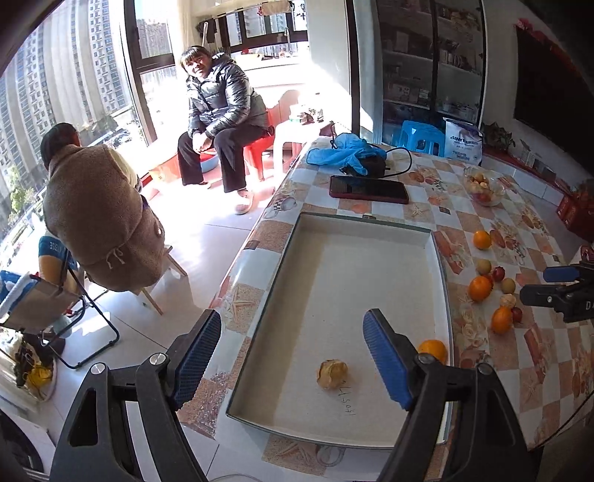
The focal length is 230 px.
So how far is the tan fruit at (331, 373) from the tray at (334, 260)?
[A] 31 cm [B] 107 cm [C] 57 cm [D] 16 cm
D
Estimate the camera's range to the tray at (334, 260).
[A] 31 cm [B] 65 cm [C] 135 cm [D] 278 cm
A
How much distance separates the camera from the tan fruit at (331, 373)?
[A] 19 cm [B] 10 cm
A
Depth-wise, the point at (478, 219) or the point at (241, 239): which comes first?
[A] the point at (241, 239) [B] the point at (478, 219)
B
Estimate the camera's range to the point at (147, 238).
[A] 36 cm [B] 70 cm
B
